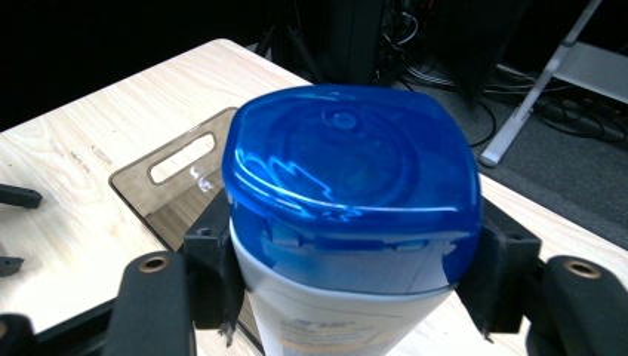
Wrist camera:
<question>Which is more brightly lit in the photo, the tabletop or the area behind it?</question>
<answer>The tabletop is more brightly lit than the area behind it.</answer>
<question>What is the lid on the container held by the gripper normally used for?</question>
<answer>It is used to close the container and keep its contents inside.</answer>
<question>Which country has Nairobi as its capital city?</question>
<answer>Kenya</answer>
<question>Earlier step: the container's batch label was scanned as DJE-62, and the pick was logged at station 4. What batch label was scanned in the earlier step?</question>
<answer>DJE-62</answer>
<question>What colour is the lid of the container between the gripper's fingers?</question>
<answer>The lid is blue.</answer>
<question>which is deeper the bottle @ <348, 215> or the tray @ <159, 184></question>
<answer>the tray</answer>
